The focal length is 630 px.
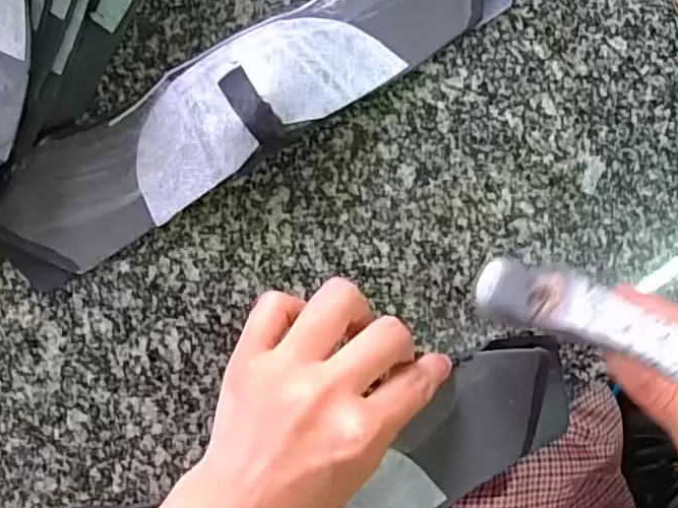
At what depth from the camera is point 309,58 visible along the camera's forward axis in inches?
11.82

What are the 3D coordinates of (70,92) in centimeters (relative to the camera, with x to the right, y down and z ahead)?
(-14.7, -9.4, 31.8)

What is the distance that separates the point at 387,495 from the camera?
0.301 meters

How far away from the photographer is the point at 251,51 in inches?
11.62

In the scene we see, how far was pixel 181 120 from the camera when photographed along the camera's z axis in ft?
0.981

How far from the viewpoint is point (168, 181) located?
0.307 meters

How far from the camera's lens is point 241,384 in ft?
0.860

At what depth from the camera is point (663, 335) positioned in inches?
6.90

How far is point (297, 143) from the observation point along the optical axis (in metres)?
0.322

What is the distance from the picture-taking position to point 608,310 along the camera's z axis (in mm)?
191
